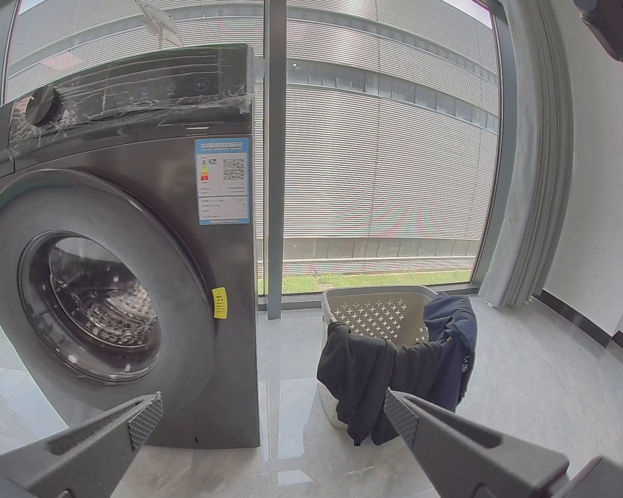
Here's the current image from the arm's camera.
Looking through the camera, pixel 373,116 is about 1.107 meters away.
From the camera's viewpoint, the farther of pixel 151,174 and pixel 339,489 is pixel 339,489.
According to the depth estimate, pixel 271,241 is 0.986 meters from the camera.
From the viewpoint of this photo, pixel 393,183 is 1.248 meters away.
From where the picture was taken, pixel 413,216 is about 1.346 meters away.
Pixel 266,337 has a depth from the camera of 0.975 meters.
